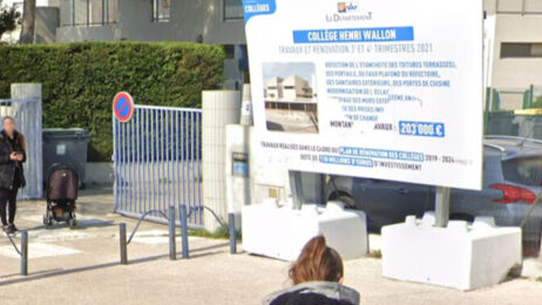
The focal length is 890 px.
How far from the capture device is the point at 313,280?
3510mm

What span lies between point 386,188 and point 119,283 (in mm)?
3518

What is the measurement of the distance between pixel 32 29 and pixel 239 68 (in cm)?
742

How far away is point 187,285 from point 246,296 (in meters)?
0.80

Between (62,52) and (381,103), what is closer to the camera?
(381,103)

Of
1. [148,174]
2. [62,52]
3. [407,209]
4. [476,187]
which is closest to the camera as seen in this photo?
[476,187]

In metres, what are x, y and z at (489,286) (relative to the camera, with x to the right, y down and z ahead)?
(2.26, 1.39, 9.27)

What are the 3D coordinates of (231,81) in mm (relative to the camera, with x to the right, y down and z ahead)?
(-1175, -2123, 26565)

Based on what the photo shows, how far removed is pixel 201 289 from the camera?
30.6ft

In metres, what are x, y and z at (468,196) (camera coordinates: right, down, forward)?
(2.24, 0.50, 10.14)

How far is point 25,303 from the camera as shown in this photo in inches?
344

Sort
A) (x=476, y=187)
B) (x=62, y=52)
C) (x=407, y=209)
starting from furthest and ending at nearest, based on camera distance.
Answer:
1. (x=62, y=52)
2. (x=407, y=209)
3. (x=476, y=187)

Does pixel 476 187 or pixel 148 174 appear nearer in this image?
pixel 476 187

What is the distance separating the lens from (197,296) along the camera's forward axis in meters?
9.02

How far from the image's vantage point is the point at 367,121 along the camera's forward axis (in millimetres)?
9779

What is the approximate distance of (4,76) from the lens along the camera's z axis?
18.6m

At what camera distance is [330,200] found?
38.4 feet

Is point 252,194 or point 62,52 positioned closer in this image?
point 252,194

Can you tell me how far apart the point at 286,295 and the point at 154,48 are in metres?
16.5

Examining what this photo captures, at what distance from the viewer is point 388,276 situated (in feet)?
31.9

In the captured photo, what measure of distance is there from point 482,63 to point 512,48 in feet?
58.8

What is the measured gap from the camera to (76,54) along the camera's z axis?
1883cm

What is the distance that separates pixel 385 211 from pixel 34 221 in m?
5.99
